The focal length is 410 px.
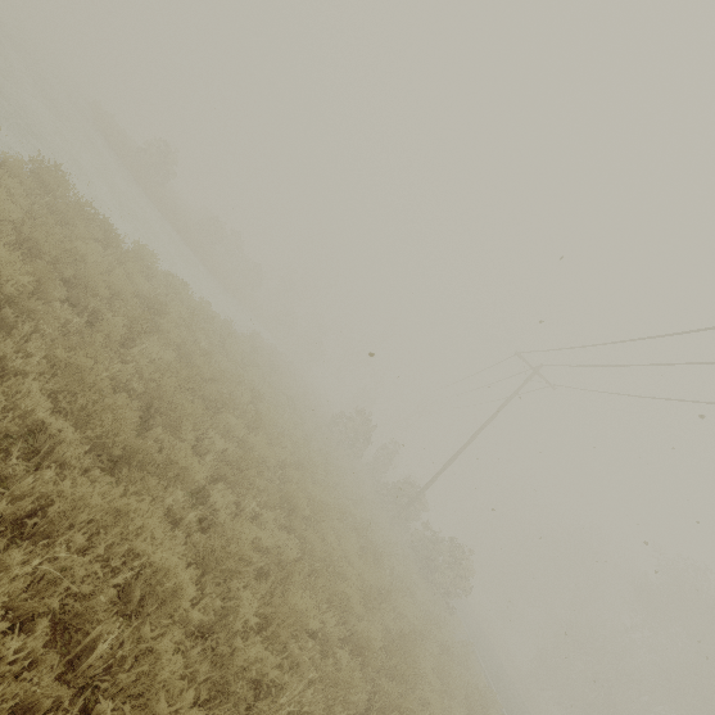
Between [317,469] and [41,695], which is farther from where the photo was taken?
[317,469]

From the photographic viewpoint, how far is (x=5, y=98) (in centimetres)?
1112

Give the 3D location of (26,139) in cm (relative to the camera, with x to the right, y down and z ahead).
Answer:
(-870, -573, 1049)

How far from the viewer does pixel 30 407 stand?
3.69 metres

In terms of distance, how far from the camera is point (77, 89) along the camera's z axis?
2675cm

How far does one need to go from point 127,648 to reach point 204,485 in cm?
385

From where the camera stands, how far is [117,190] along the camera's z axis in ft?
56.2

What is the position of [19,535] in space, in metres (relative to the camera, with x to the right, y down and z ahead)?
(-2.69, 1.42, 3.22)

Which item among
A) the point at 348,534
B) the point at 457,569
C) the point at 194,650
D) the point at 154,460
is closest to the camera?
the point at 194,650

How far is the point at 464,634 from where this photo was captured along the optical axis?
21.4 m

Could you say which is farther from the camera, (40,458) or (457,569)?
(457,569)

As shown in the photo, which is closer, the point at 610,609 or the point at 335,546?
the point at 335,546

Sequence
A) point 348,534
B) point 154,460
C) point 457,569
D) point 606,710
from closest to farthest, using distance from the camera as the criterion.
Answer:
1. point 154,460
2. point 348,534
3. point 457,569
4. point 606,710

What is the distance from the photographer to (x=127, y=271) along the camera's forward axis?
28.6ft

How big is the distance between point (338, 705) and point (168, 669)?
298 centimetres

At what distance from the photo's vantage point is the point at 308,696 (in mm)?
4749

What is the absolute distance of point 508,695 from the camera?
784 inches
